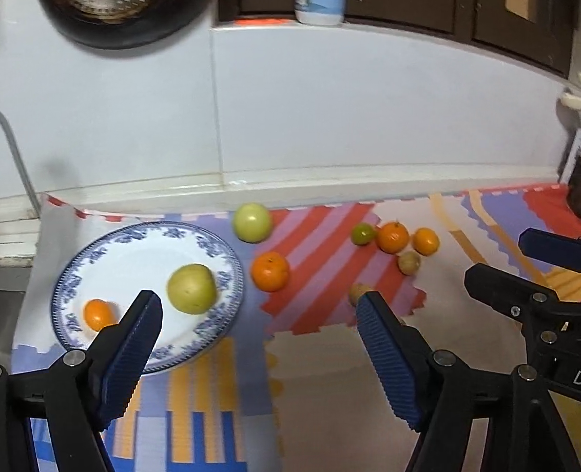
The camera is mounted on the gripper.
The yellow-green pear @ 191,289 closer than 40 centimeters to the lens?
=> Yes
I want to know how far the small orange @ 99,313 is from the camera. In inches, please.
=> 10.0 inches
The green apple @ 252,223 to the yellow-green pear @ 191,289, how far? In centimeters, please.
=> 12.2 centimeters
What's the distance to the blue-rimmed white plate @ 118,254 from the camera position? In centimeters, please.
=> 34.5 centimeters
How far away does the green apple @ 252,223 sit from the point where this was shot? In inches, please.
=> 14.4 inches
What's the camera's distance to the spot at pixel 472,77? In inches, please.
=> 14.2 inches
